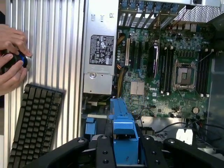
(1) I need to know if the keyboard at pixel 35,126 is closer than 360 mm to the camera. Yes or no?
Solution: no
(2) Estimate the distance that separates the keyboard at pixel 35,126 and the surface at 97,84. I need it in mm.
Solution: approximately 293 mm
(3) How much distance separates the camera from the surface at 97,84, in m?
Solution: approximately 0.31 m
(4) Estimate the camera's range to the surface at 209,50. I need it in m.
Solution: approximately 0.45 m
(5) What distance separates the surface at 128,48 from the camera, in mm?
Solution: approximately 439 mm
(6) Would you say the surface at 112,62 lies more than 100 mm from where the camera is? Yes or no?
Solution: yes
